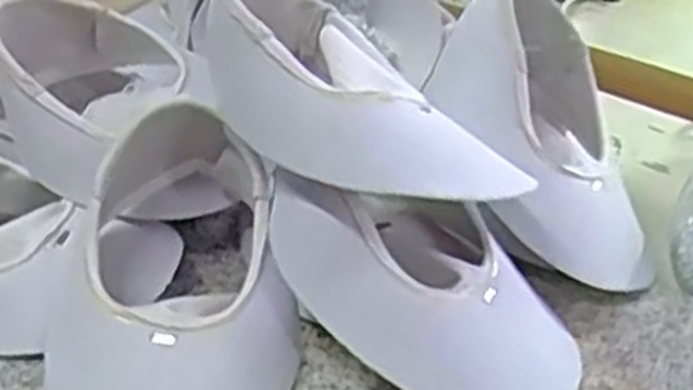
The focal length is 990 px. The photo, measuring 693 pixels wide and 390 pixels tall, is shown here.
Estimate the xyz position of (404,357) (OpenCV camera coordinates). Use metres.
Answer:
(0.022, 0.064, 0.386)

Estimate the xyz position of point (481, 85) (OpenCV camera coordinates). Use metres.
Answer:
(0.063, -0.051, 0.465)

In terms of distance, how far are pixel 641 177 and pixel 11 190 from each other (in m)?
0.369

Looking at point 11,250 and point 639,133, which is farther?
point 639,133

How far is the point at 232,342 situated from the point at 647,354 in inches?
7.22

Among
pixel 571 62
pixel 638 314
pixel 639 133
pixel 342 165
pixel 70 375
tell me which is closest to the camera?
pixel 342 165

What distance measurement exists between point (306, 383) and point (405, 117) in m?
0.125

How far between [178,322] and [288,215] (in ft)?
0.208

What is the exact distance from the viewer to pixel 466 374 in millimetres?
392

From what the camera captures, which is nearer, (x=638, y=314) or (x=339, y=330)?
(x=339, y=330)

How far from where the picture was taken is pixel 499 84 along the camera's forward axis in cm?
45.9

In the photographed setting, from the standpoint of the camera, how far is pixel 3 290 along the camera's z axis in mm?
441

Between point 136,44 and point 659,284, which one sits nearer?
point 659,284

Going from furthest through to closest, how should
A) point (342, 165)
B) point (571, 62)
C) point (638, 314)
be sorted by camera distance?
point (571, 62) → point (638, 314) → point (342, 165)

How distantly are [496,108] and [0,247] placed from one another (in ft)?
0.776

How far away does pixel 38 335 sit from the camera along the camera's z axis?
43.3cm

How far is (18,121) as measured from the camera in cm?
50.0

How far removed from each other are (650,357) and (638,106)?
0.942 feet

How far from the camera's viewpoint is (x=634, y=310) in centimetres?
46.3

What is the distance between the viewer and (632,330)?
450 millimetres

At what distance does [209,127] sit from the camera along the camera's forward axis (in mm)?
445

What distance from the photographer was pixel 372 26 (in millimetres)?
525

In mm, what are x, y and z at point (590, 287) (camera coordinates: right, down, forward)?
(117, 44, 472)
